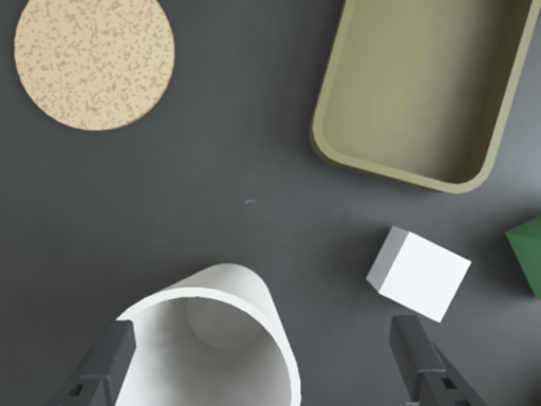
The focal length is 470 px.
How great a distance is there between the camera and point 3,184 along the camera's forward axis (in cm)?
26.6

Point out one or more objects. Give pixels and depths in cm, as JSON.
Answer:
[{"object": "block", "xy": [417, 273], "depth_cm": 23.1}, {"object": "cup", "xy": [210, 345], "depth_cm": 26.5}, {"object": "tray", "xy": [422, 89], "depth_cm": 25.7}, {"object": "coaster", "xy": [94, 59], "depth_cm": 25.8}]

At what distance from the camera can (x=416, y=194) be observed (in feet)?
0.863

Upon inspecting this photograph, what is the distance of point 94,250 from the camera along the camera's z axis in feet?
0.876

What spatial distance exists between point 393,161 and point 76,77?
7.14 inches

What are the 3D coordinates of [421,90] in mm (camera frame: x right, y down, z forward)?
(83, -62, 257)

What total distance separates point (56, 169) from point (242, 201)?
0.107 metres

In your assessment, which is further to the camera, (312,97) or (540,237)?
(312,97)

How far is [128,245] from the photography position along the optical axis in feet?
0.875

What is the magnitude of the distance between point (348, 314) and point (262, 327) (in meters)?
0.049

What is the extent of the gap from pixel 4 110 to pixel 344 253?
208 mm

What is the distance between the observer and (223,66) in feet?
0.858

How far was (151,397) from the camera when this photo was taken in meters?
0.195

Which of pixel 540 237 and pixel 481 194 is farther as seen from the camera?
pixel 481 194

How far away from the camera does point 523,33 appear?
9.09 inches

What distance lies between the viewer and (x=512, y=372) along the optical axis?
267 millimetres

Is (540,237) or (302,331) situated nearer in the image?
(540,237)

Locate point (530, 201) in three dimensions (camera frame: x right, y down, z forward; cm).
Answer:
(14.6, -0.1, 26.2)
